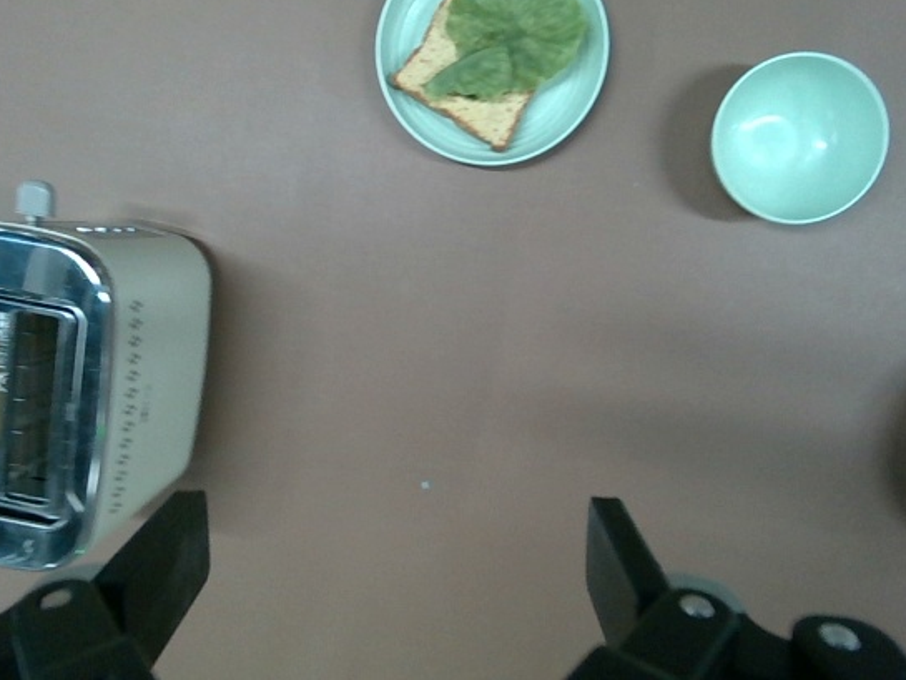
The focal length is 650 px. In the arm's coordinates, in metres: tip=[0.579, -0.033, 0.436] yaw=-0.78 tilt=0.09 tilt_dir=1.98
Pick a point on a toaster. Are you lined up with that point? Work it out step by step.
Toaster: at (92, 310)
Spot straight below the gripper: (467, 329)
Gap right in the picture ≈ -0.250 m
Gap up in the picture ≈ 0.035 m
Picture right, in the arm's axes = (cos(yaw), sin(yaw)) = (cos(-0.78), sin(-0.78)) = (0.711, -0.703)
Picture up, in the arm's axes = (-sin(yaw), cos(yaw)) = (0.703, 0.711)
Move = gap right × picture right + gap up × picture up = -0.250 × (0.711, -0.703) + 0.035 × (0.703, 0.711) = (-0.153, 0.201) m
Target = tip + move = (0.579, -0.033) + (-0.153, 0.201) = (0.426, 0.168) m
Distance to move = √((-0.153)² + 0.201²) = 0.253 m
Lined up (within 0.02 m)? 0.253 ≥ 0.02, so no
